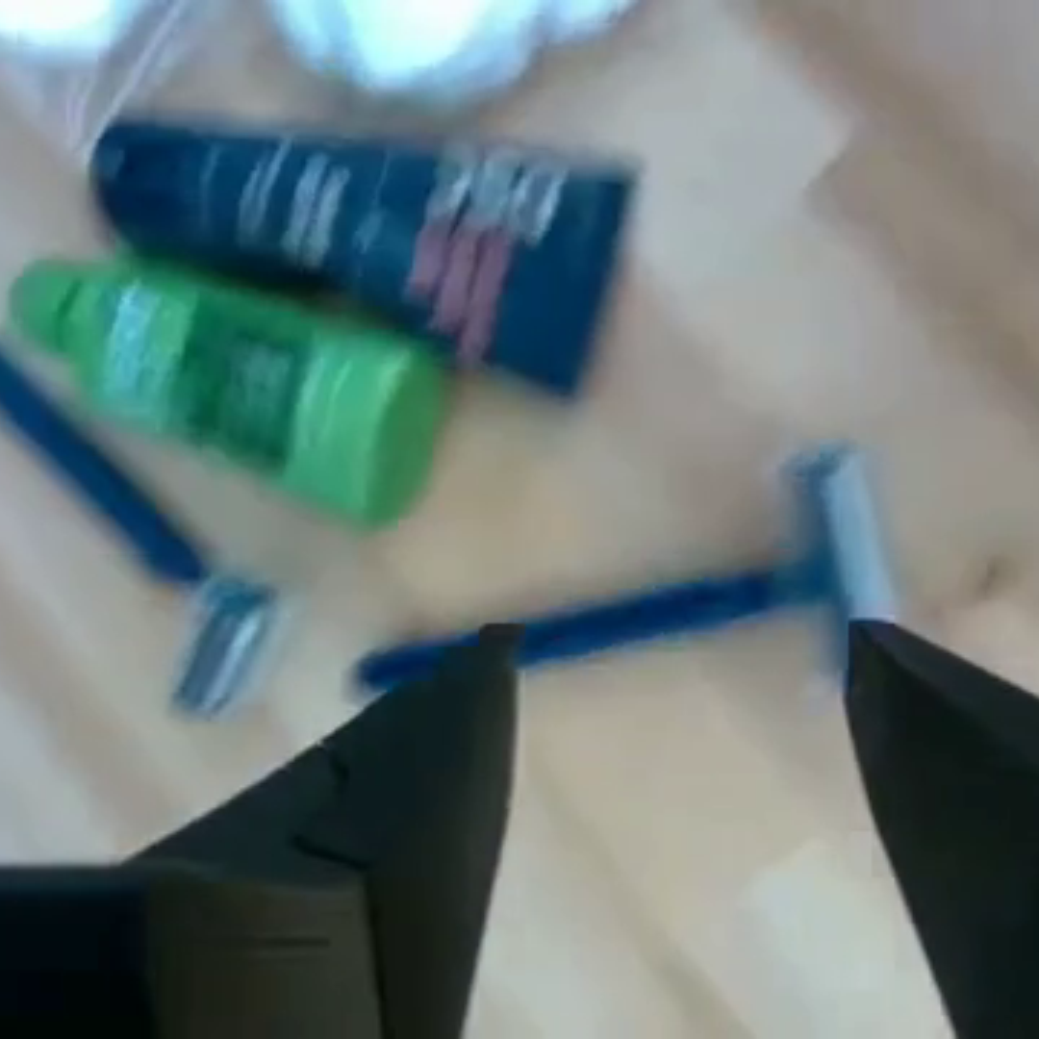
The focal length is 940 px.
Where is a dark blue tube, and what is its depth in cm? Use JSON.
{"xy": [373, 209], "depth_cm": 17.2}
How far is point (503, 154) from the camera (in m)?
0.180
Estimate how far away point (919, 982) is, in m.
0.178
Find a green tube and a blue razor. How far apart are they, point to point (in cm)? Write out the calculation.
Green tube: at (243, 376), depth: about 17.8 cm
Blue razor: at (633, 601), depth: about 18.5 cm
Offset across the image: about 8.6 cm
Depth offset = 18.5 - 17.8 = 0.7 cm
Distance = sqrt(offset across the image^2 + depth offset^2) = sqrt(8.6^2 + 0.7^2) = 8.6 cm
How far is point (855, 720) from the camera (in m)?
0.103
